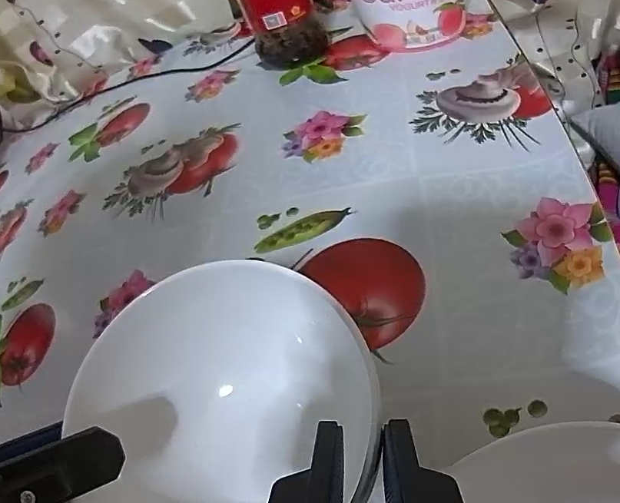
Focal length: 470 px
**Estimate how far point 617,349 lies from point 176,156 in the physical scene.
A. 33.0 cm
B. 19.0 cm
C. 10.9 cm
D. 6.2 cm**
A

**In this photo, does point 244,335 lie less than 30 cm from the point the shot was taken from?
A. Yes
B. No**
A

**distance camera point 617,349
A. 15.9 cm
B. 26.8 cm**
A

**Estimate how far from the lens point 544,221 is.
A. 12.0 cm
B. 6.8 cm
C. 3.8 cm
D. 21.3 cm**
D

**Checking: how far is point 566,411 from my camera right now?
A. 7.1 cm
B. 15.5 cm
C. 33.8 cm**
B

